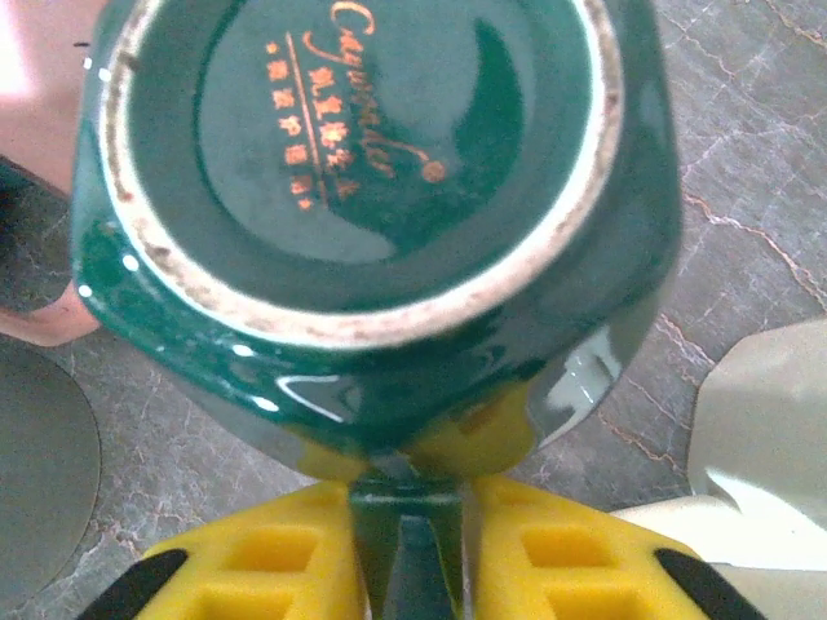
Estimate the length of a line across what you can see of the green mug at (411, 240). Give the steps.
Actual size ≈ 6.2 cm
Edge pixels: (73, 240), (679, 240)
Size in the image = 679 − 73 = 606 px
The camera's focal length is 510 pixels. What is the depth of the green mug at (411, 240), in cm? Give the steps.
Distance = focal length × actual size ÷ size in the image = 510 × 6.2 ÷ 606 = 5.2 cm
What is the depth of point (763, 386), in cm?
11.8
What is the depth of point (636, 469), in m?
0.141
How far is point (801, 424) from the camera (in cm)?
9.8
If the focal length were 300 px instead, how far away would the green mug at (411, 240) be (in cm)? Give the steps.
Distance = focal length × actual size ÷ size in the image = 300 × 6.2 ÷ 606 = 3.1 cm
